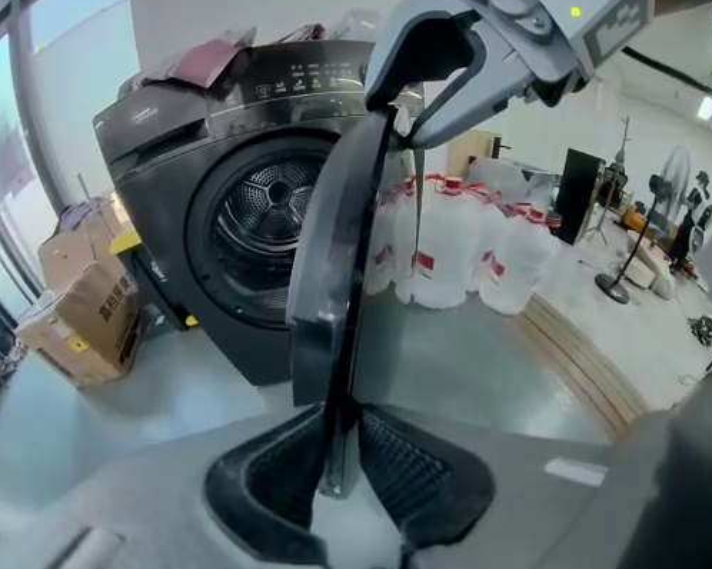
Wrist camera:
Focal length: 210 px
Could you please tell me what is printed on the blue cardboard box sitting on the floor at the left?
The cardboard box on the left is actually brown rather than blue, and it has dark Chinese characters printed on it.
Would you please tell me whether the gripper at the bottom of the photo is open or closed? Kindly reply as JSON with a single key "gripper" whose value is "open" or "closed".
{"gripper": "closed"}
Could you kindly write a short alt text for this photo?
A wide-angle view from a robot's gripper at the open door of a front-loading laundry machine, with large clear bottles and a cardboard box nearby.
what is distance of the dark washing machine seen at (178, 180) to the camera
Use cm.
26.5 centimeters
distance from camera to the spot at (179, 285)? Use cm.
36.1 centimeters
